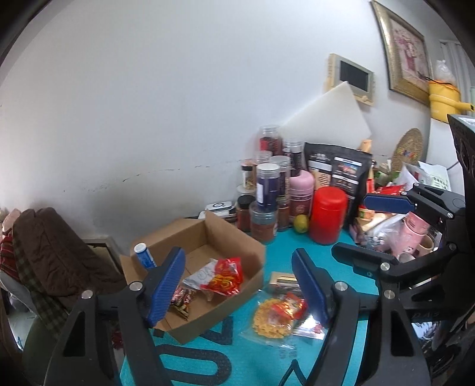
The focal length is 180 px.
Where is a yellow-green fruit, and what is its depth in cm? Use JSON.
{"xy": [300, 221], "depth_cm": 53.5}
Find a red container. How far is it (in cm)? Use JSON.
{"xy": [330, 200], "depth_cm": 42.9}
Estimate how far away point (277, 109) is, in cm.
54.2
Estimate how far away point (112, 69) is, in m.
0.407
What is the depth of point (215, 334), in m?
0.297
